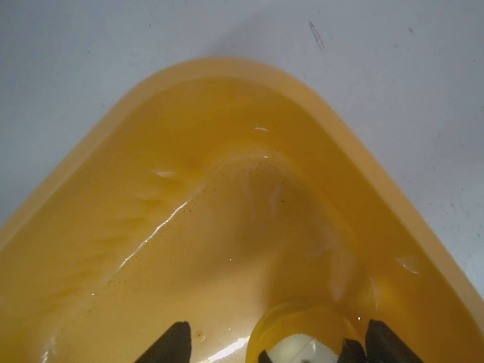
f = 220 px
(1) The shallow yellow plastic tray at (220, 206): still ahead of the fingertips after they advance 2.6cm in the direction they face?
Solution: yes
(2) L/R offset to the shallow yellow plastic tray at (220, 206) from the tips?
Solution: left: 29mm
